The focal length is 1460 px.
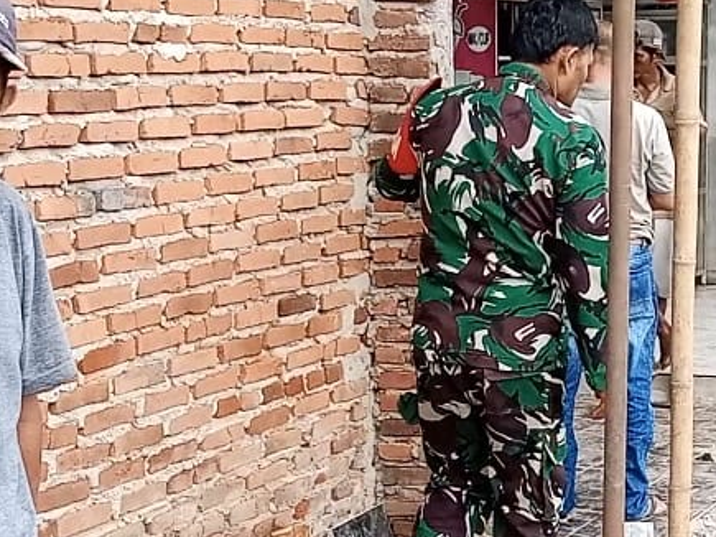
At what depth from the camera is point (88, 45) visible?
3.74 metres

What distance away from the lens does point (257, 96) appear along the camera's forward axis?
436 centimetres

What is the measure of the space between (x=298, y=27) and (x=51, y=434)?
156 cm

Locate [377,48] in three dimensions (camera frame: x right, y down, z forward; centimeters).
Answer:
(7, -72, 482)

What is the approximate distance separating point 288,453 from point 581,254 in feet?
4.30

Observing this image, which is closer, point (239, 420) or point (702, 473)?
point (239, 420)

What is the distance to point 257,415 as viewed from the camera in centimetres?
440

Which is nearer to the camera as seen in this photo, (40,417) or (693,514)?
(40,417)

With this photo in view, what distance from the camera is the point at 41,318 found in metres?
2.31

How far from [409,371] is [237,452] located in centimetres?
82

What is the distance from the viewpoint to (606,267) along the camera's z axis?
3523 millimetres

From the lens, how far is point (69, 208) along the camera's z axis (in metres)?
3.69

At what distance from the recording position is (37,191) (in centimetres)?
359

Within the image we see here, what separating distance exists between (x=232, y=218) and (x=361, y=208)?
700 millimetres

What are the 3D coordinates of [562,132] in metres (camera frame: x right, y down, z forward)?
(0.52, -0.35, 3.68)

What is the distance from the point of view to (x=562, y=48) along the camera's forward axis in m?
3.78

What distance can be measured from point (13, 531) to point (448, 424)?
1.95m

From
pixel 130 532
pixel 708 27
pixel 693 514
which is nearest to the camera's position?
pixel 130 532

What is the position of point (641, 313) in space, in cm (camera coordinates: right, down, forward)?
(96, 15, 488)

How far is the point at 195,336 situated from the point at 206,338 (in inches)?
2.3

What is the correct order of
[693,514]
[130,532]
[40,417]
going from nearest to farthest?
[40,417] → [130,532] → [693,514]

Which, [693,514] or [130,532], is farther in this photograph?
[693,514]

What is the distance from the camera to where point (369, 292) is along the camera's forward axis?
492cm
